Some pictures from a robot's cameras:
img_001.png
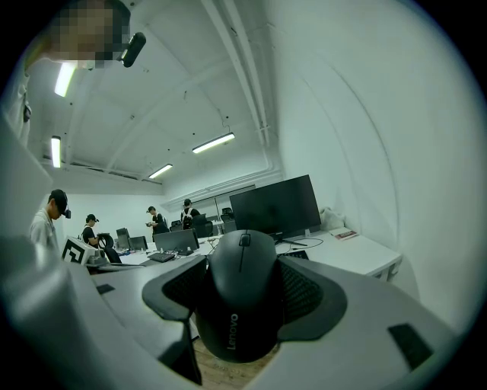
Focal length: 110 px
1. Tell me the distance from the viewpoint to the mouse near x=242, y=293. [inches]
3.0 in
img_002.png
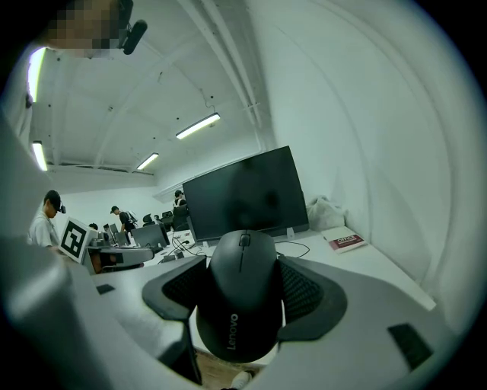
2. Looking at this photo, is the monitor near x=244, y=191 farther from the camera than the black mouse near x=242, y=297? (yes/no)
yes
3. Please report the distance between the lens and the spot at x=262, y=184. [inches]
19.9 in
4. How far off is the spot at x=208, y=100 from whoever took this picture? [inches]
81.1 in
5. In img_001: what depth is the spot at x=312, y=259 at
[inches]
19.5 in
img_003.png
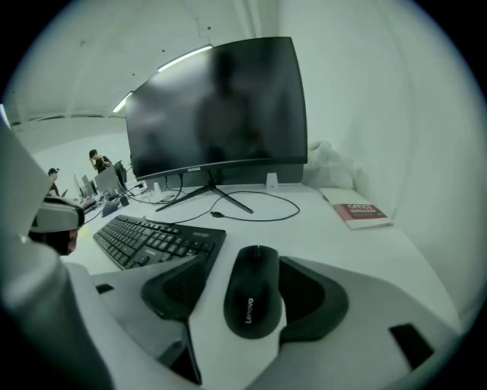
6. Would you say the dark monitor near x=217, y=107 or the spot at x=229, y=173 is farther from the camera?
the spot at x=229, y=173
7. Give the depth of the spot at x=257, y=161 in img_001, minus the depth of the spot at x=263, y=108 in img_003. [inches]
126.2 in
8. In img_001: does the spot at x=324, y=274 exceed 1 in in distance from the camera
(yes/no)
yes
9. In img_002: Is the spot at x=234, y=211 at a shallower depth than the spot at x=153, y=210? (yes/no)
yes
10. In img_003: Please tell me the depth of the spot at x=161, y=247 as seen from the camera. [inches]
6.2 in
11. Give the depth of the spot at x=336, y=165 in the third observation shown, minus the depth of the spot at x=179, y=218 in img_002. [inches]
-52.0 in
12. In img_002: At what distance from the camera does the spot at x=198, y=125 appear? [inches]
84.2 in
